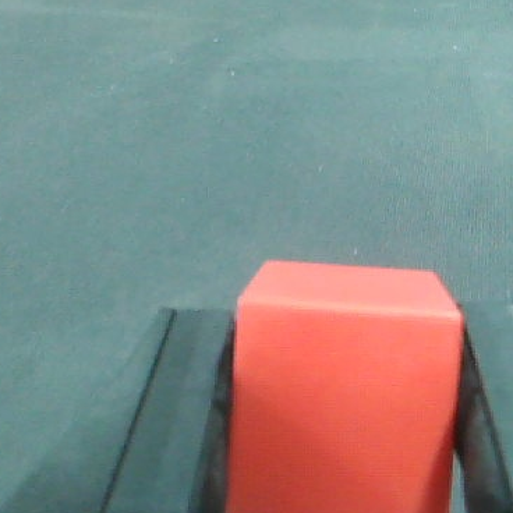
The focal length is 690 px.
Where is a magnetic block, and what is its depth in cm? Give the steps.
Location: (346, 353)
Edges: (234, 389), (454, 399)
Apparent size = sqrt((454 - 234)**2 + (399 - 389)**2) = 220 px
Real size ~ 2.9 cm
Depth = focal length * real size / apparent size = 690 * 2.9 / 220 = 9.1 cm
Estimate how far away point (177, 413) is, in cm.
8.6
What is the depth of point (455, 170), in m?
0.526
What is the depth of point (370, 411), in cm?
10.2
